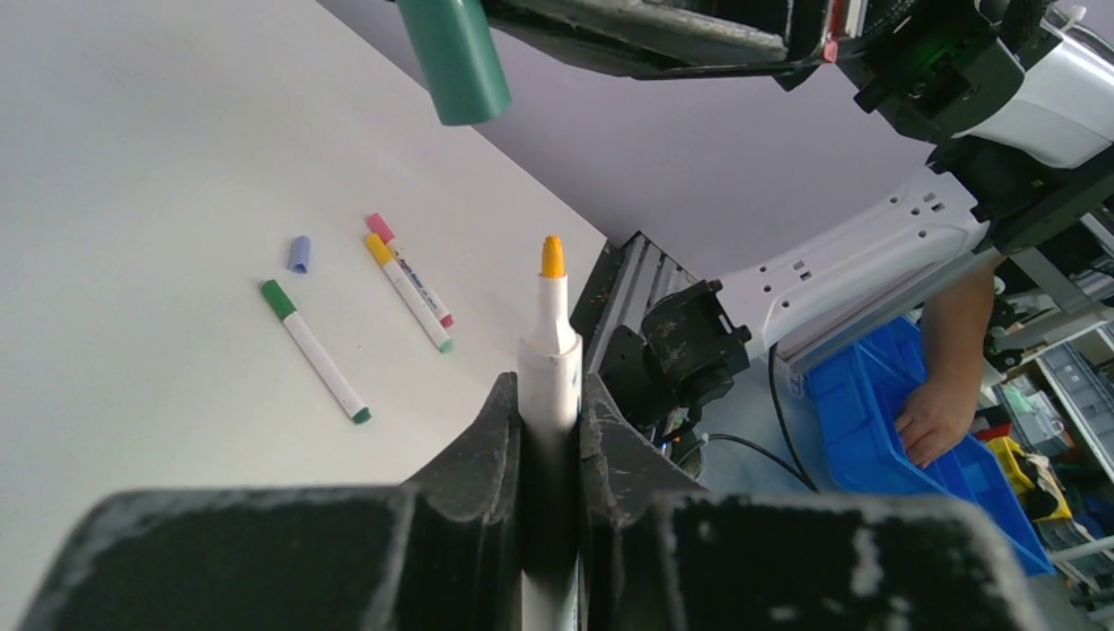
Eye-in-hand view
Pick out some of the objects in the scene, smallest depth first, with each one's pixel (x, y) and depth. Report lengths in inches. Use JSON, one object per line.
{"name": "green marker", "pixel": [451, 40], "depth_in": 3.4}
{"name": "green marker", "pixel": [285, 310], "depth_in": 15.7}
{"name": "blue marker cap", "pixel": [300, 250], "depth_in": 17.2}
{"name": "pink marker", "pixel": [376, 224], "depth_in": 19.6}
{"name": "blue plastic bin", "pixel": [858, 395], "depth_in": 28.5}

